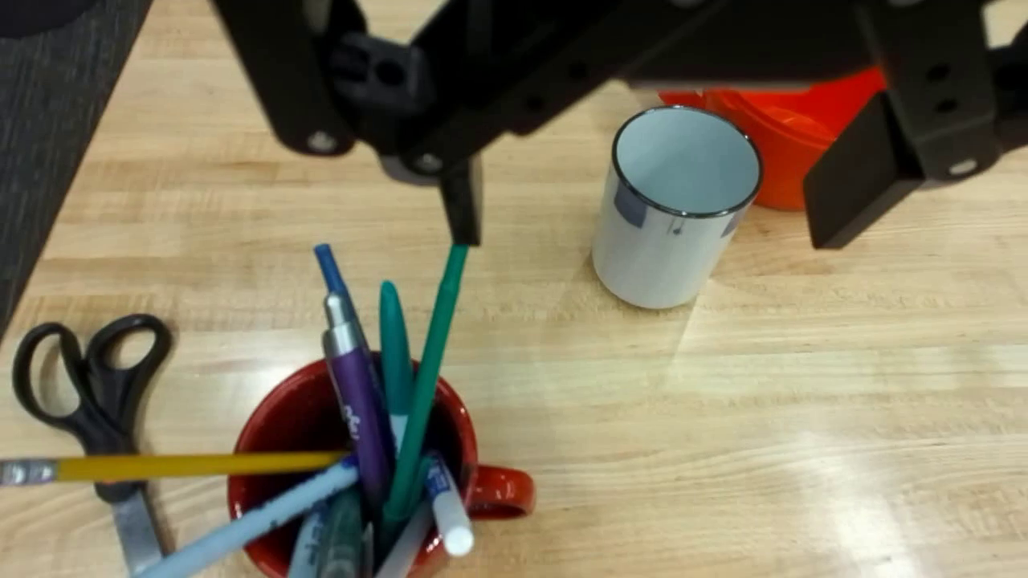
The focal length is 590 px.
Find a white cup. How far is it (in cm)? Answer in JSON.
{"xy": [683, 177], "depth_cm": 28.5}
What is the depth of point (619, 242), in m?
0.31
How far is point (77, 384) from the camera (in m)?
0.31
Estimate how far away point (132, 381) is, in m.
0.31
